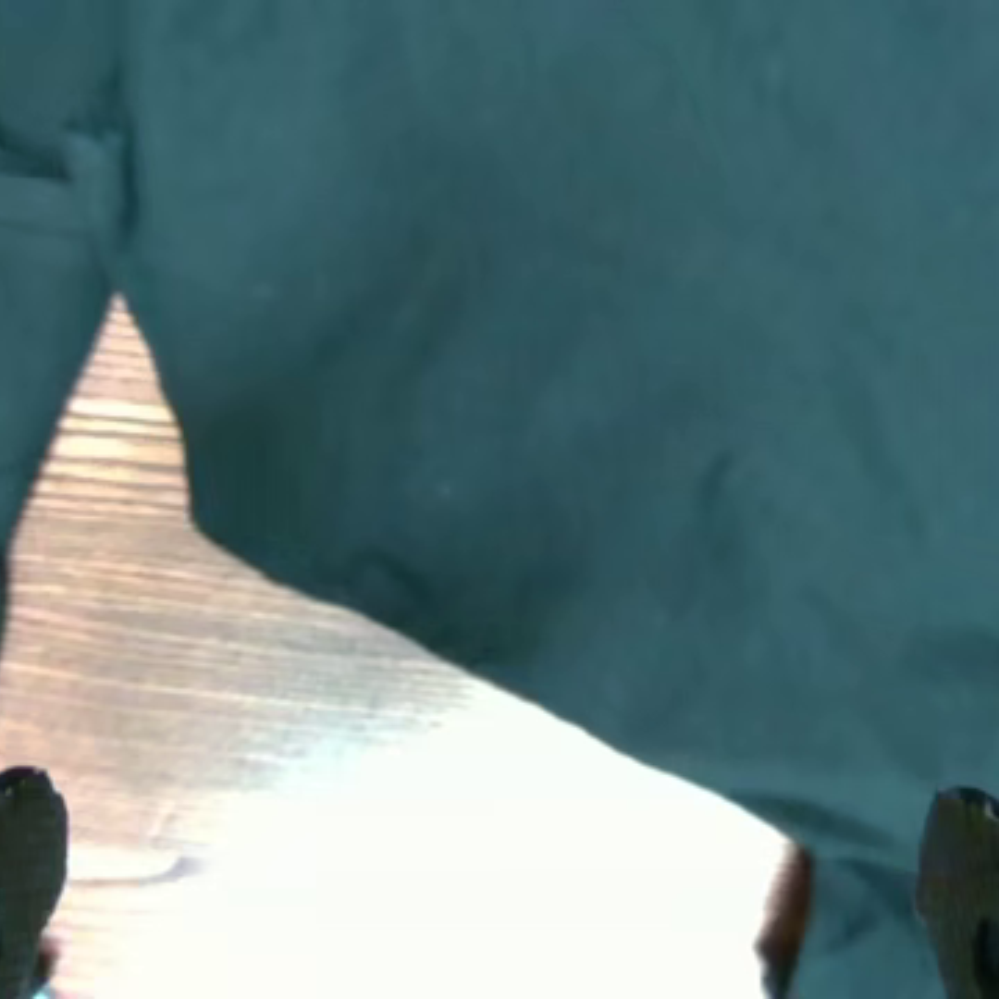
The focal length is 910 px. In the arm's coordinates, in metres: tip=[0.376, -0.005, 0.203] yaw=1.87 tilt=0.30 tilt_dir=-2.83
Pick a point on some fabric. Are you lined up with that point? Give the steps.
Fabric: at (767, 345)
Going straight down, the gripper lands at: (495, 509)
Error right in the image ~ 0.087 m
Error up in the image ~ 0.055 m
Image right, in the arm's axes = (cos(yaw), sin(yaw)) = (cos(1.87), sin(1.87)) = (-0.295, 0.956)
Image up, in the arm's axes = (-sin(yaw), cos(yaw)) = (-0.956, -0.295)
Move = error right * image right + error up * image up = 0.087 * (-0.295, 0.956) + 0.055 * (-0.956, -0.295) = (-0.078, 0.067) m
Goal = tip + move = (0.376, -0.005) + (-0.078, 0.067) = (0.298, 0.062) m
Length of the move = sqrt((-0.078)**2 + 0.067**2) = 0.103 m
Lined up (within 0.02 m)? 0.103 >= 0.02, so no
